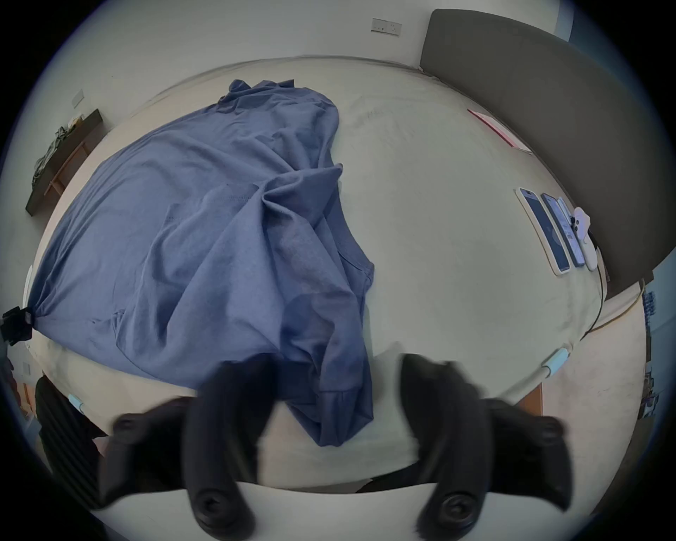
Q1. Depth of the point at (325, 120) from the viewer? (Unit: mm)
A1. 246 mm.

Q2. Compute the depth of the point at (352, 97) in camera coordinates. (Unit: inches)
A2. 12.3 in.

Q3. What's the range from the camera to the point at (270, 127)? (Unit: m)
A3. 0.234 m.

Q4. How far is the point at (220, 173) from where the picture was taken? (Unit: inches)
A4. 7.5 in.

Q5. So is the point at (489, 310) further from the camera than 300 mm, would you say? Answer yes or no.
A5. No.

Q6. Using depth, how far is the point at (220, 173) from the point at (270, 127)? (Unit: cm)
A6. 11.3 cm.

